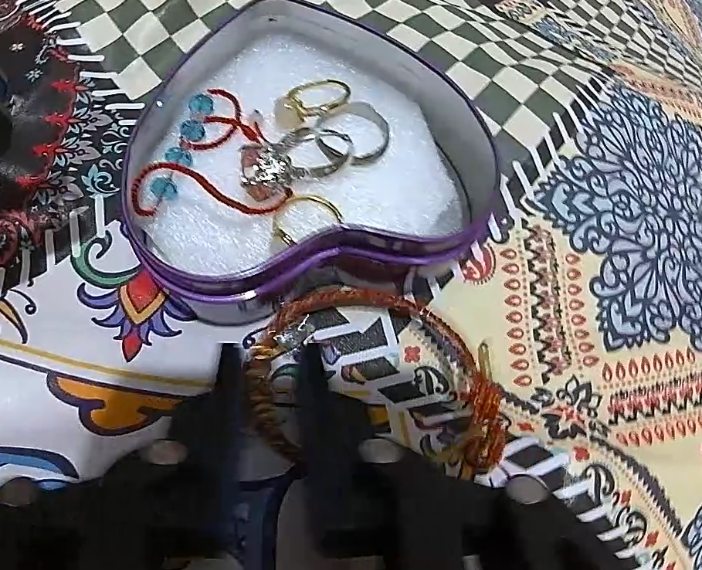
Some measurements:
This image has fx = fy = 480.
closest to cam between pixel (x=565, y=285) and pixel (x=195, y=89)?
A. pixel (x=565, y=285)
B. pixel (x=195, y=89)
B
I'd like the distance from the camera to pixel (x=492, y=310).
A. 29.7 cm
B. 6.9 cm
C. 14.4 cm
C
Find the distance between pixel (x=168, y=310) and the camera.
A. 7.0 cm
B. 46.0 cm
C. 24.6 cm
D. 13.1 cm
D
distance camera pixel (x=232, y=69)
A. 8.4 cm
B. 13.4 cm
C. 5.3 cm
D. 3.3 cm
B
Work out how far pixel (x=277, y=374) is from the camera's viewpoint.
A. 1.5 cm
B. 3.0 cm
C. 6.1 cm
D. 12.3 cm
D
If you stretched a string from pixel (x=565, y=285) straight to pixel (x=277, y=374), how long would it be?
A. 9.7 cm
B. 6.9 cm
A
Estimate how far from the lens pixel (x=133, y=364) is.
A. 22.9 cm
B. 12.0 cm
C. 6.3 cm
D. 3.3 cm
B
